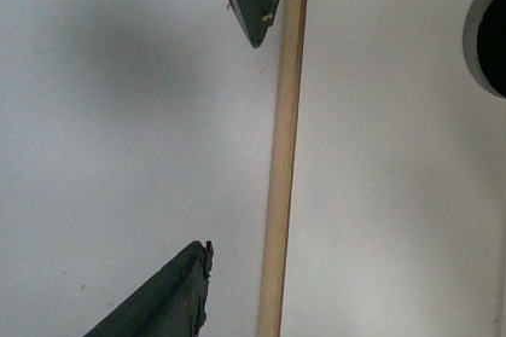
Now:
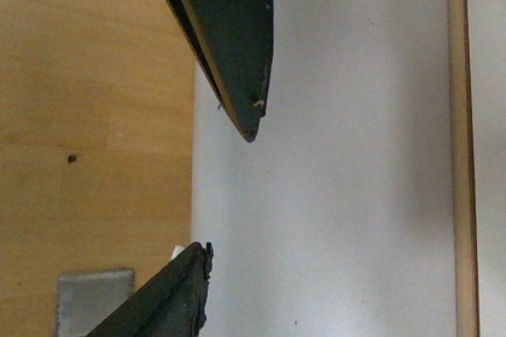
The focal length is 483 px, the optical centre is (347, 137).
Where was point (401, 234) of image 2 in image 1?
[166, 194]
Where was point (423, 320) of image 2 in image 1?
hidden
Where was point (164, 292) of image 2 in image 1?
on the gripper
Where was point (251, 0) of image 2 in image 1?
on the gripper
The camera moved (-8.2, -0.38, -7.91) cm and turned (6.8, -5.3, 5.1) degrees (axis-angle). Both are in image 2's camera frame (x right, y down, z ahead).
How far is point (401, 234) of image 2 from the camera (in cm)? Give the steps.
In image 1: (166, 194)
Lens distortion: small
Without the rotation = (166, 194) rotated by (-6.8, 5.3, -5.1) degrees = (220, 265)
Shift in x = 220 - 401 = -181 px
Pixels from centre = 220 - 347 = -127 px
Depth = (focal length * move right - pixels from centre * move ahead) / shift = (483 * (-8.2) - (-127) * (-7.91)) / (-181) = (-3960.6 - 1004.57) / (-181) = -4965.17 / (-181) = 27.4 cm
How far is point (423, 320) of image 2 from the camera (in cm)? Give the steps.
In image 1: hidden, so can't triangulate
Estimated depth ≈ 27.3 cm
